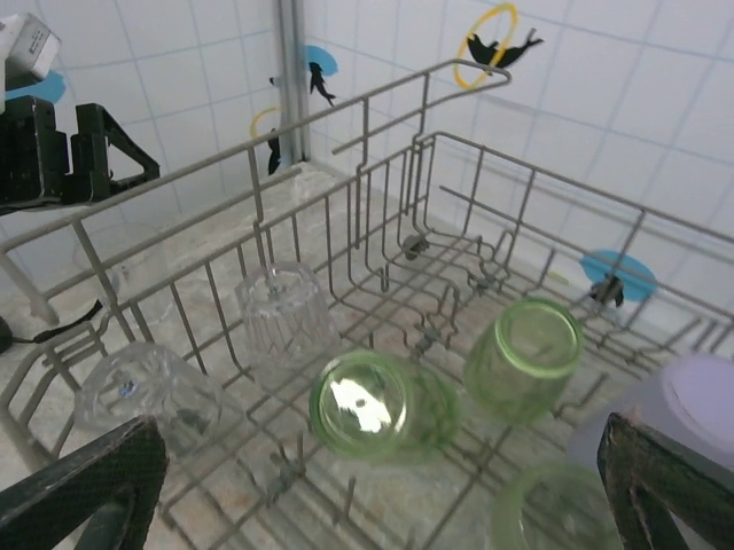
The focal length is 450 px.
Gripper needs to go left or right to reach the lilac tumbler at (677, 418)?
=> Looks like right.
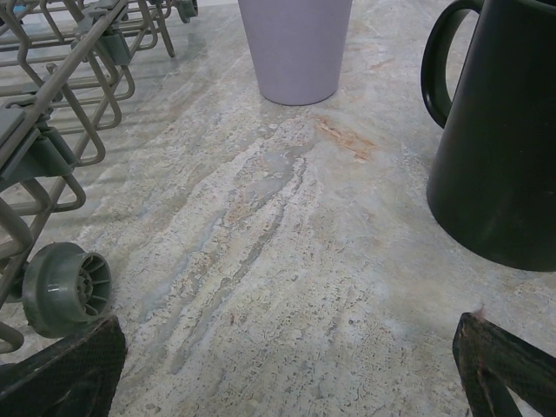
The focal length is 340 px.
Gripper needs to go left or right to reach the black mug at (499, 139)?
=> Looks like right.
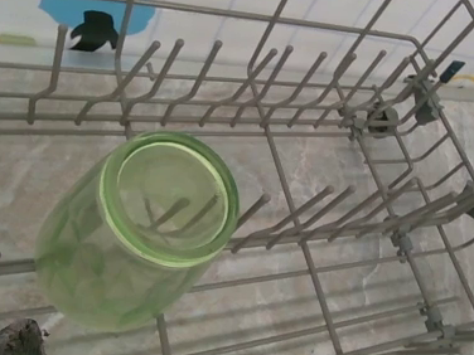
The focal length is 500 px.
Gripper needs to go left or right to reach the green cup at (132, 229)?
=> Looks like left.
